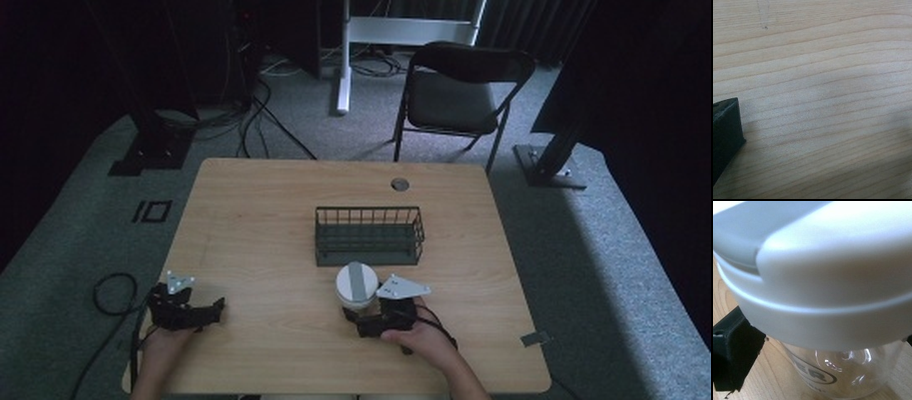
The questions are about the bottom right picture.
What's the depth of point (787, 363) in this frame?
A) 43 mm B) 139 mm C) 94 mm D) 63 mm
B)

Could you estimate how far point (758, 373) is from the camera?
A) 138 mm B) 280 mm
A)

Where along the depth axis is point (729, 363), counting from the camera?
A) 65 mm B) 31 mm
A)

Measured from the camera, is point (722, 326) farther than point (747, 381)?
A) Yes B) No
B)

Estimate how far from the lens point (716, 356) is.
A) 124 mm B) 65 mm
B)

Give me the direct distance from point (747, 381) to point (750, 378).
3 mm

